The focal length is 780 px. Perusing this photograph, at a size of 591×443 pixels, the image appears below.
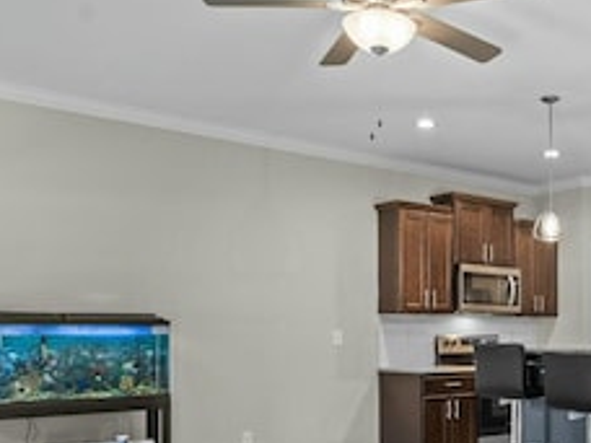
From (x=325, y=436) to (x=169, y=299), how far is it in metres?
1.64

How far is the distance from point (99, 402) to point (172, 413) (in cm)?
68

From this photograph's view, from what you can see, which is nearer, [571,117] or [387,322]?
[571,117]

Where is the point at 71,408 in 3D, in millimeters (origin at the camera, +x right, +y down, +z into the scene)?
(-1289, 1142, 5004)

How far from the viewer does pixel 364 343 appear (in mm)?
6585

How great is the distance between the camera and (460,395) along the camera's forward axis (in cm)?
625

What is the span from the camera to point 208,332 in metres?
5.92

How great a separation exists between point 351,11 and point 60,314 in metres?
2.89

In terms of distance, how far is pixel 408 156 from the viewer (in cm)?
683

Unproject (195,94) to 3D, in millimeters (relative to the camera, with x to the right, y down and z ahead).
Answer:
(-568, -767, 5463)

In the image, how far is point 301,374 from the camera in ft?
20.5

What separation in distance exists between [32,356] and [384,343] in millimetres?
2809

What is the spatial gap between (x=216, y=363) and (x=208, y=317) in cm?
34

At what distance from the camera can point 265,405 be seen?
6033mm

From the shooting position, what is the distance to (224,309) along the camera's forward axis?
237 inches

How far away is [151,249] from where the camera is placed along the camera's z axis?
230 inches

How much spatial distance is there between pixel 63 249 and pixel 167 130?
1.11m

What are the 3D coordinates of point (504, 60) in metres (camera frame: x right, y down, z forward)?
(1.19, -0.91, 4.47)

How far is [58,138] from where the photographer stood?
5.66m

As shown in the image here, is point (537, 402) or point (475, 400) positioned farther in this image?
point (475, 400)
